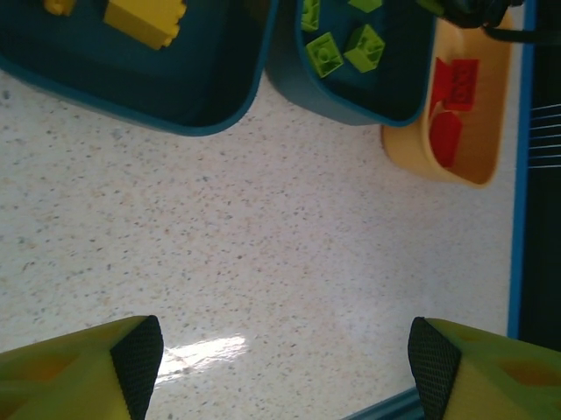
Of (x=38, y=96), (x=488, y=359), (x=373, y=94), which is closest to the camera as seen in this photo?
(x=488, y=359)

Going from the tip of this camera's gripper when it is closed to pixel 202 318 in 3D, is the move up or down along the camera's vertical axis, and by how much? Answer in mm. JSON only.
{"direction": "down", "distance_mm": 57}

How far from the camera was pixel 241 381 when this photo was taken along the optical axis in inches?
12.00

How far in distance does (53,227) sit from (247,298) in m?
0.16

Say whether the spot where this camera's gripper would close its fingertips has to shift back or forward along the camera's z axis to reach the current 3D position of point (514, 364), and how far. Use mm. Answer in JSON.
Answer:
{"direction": "back", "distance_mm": 26}

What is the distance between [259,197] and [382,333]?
0.24 meters

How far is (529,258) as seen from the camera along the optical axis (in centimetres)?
63.8

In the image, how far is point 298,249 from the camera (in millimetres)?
335

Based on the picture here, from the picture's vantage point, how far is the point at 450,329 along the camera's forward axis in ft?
0.26

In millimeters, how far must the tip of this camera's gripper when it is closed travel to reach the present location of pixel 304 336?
268

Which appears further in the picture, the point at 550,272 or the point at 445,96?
the point at 550,272

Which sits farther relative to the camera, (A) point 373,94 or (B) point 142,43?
(A) point 373,94

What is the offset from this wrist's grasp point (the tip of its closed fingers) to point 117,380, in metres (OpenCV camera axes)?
(-0.035, 0.001, -0.023)

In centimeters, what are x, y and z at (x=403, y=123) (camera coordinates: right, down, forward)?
(11.4, -8.0, 31.5)

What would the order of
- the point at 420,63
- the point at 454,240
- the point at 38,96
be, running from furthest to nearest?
the point at 454,240 → the point at 420,63 → the point at 38,96

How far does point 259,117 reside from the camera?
12.02 inches

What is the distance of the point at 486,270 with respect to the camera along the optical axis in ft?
1.81

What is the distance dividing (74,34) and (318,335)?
330mm

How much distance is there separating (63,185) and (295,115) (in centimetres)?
20.4

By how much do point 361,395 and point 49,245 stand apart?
0.36m

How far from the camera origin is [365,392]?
0.40 m

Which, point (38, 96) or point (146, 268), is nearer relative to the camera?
point (38, 96)

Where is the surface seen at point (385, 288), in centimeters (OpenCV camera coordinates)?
(12.6, 9.5, 41.1)

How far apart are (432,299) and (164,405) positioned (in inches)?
14.37

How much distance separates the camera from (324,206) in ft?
1.16

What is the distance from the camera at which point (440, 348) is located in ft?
0.25

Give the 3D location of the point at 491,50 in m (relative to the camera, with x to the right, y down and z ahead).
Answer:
(0.280, -0.212, 0.449)
